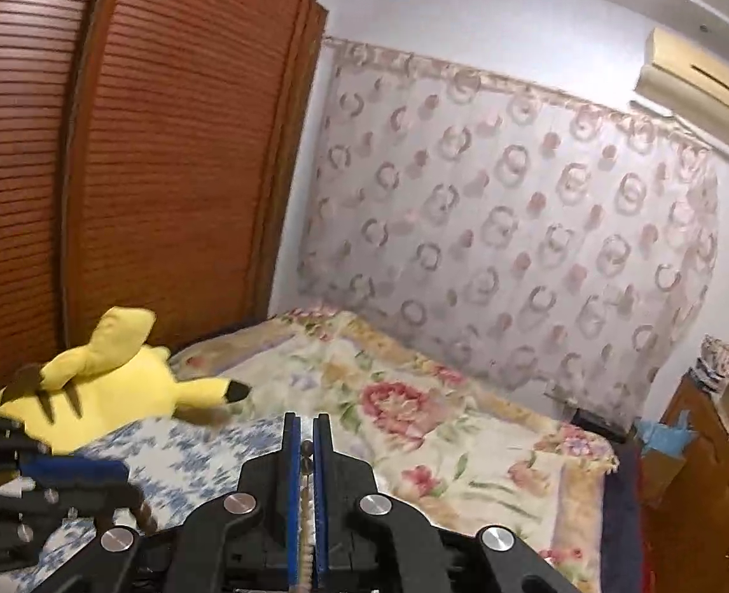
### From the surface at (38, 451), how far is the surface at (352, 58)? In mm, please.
2383

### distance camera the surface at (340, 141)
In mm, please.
2143

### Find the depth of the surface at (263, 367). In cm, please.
107.1

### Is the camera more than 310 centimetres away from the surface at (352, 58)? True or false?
False

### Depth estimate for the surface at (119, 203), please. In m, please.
0.773

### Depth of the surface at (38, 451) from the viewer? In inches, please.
5.3

